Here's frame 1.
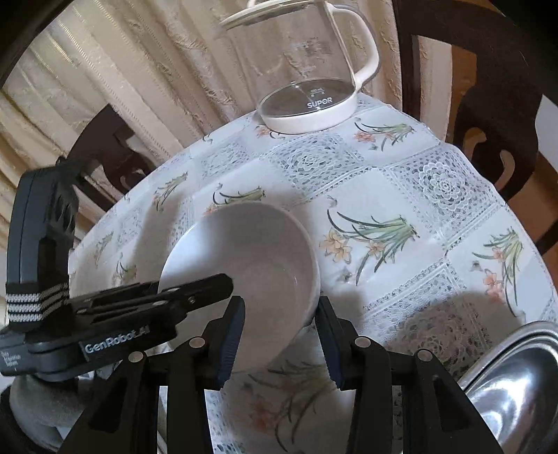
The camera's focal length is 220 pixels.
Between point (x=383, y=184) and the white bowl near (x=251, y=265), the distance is 139 millimeters.
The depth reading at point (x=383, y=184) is 178 millimeters.
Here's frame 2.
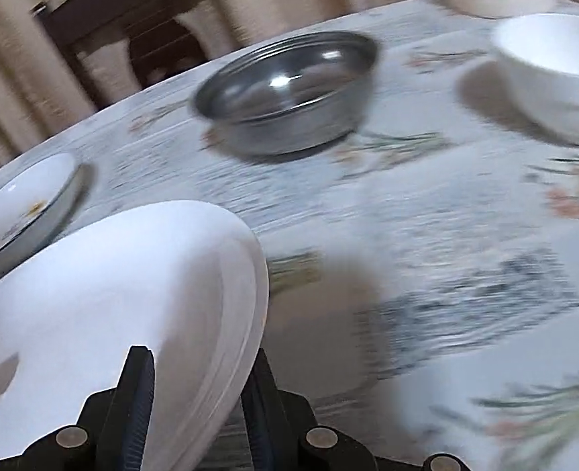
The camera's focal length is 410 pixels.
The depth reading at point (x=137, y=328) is 165 millimeters.
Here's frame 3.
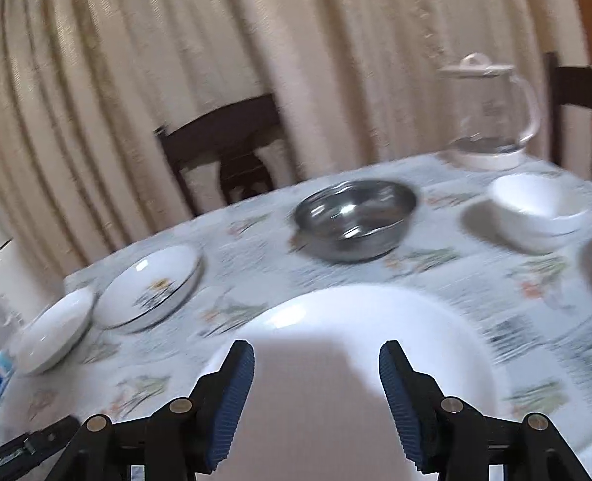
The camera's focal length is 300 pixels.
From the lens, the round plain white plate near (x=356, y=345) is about 225 millimeters away.
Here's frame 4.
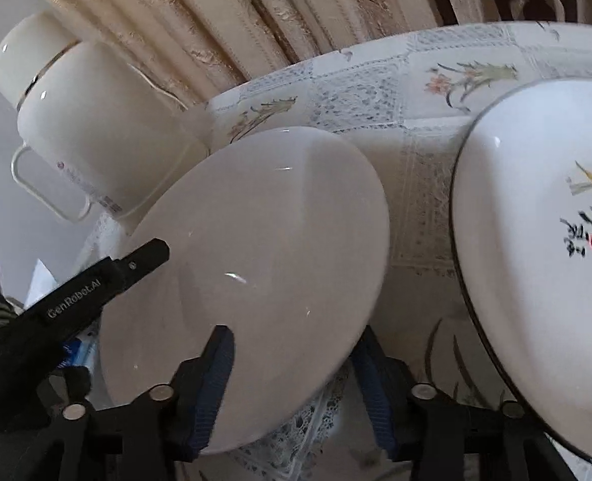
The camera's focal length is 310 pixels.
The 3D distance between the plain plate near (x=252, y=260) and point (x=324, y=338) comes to 81 millimeters.
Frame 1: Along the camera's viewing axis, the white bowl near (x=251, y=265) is 166 millimeters out.
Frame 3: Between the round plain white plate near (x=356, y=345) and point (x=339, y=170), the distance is 571 millimeters.
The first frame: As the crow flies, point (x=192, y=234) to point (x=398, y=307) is 158 millimeters.
